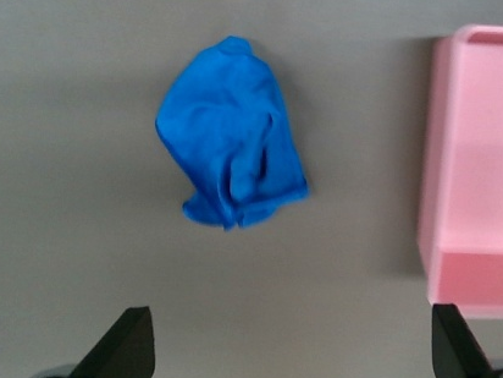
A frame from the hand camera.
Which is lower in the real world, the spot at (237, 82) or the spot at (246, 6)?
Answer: The spot at (246, 6).
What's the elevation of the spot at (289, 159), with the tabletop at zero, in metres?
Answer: 0.015 meters.
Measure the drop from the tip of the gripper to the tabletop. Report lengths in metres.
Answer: 0.312 meters.
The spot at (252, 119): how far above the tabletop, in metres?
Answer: 0.029 meters.
